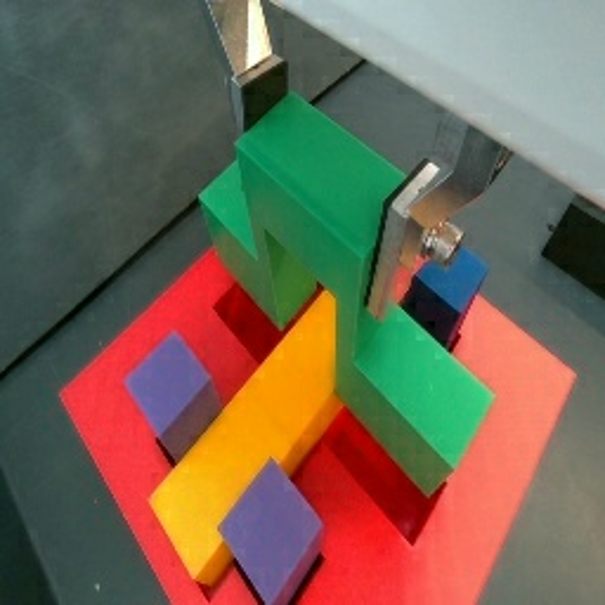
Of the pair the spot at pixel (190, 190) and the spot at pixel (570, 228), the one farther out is the spot at pixel (190, 190).
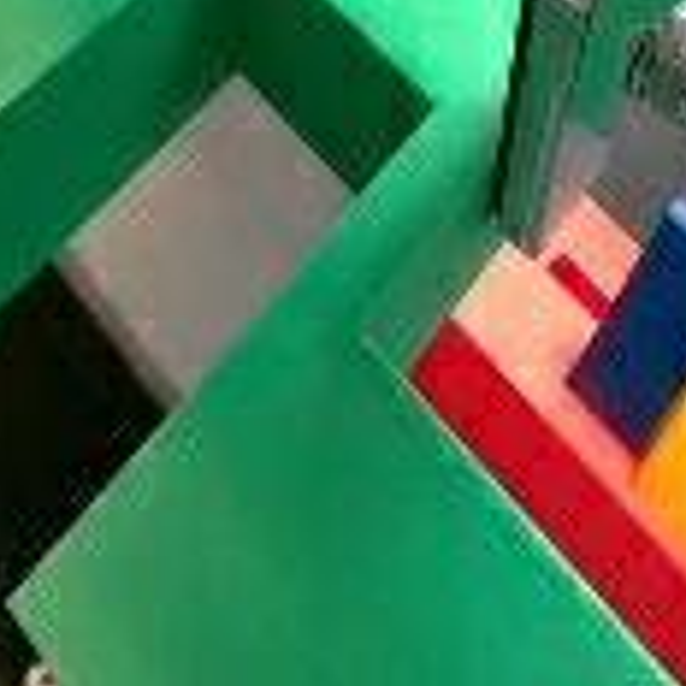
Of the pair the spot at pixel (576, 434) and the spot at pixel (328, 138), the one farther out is the spot at pixel (576, 434).
